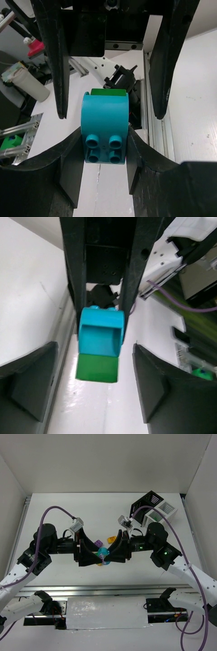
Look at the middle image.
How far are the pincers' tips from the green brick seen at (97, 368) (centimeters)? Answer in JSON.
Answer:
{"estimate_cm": 2.2}
